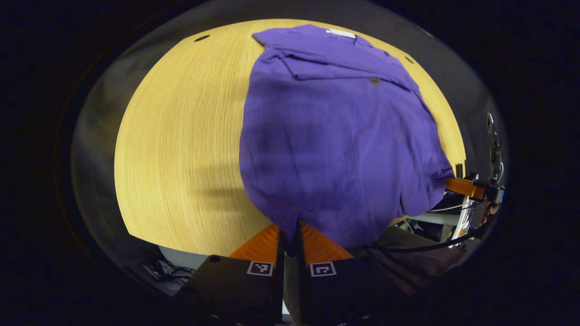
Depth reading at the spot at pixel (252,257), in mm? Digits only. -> 81
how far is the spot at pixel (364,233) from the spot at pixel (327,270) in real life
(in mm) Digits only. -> 154
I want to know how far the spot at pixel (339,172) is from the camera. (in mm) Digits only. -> 176
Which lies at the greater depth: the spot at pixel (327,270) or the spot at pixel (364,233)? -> spot at pixel (364,233)
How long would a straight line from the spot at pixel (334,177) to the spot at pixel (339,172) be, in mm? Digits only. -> 10
